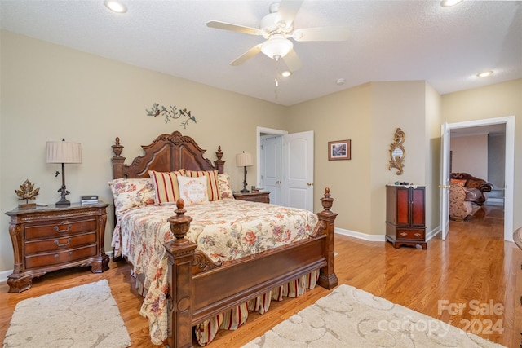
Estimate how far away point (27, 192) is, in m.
2.553
